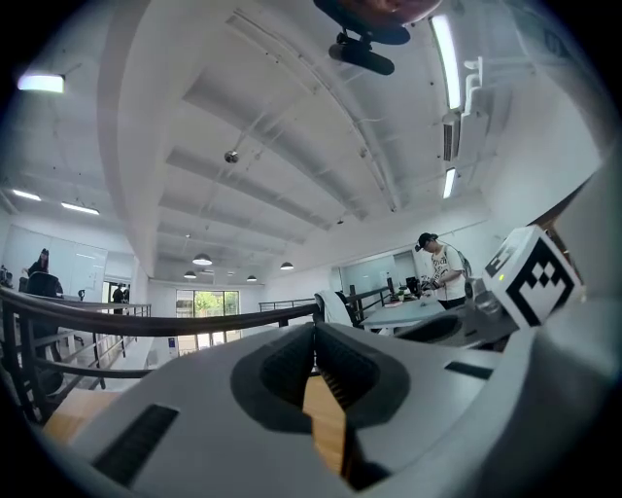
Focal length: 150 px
farther from lens, the spot at (199, 178) or the spot at (243, 268) = The spot at (243, 268).
the spot at (377, 152) depth estimate = 226 centimeters.
distance from camera to the spot at (310, 258) = 604 centimeters.
the spot at (243, 268) → the spot at (359, 207) length = 551 centimeters.
farther one between the spot at (359, 207) and the spot at (252, 259) = The spot at (252, 259).
